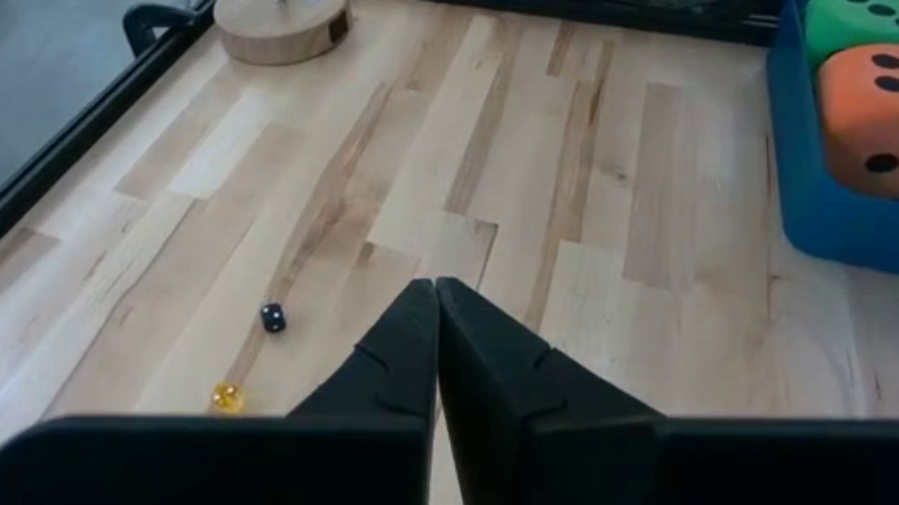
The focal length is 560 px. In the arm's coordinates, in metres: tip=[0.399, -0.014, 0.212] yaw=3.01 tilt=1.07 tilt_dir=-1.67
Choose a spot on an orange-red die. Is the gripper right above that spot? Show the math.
Orange-red die: at (874, 119)
Going straight down, the gripper lands: below the picture
Error right in the picture ~ 0.290 m
Error up in the picture ~ 0.213 m
Picture right, in the arm's axes = (cos(yaw), sin(yaw)) = (cos(3.01), sin(3.01)) = (-0.991, 0.131)
Picture up, in the arm's axes = (-sin(yaw), cos(yaw)) = (-0.131, -0.991)
Move = error right * picture right + error up * picture up = 0.290 * (-0.991, 0.131) + 0.213 * (-0.131, -0.991) = (-0.315, -0.173) m
Target = tip + move = (0.399, -0.014) + (-0.315, -0.173) = (0.084, -0.187) m
Length of the move = sqrt((-0.315)**2 + (-0.173)**2) = 0.359 m
Lined up (within 0.02 m)? 0.359 >= 0.02, so no
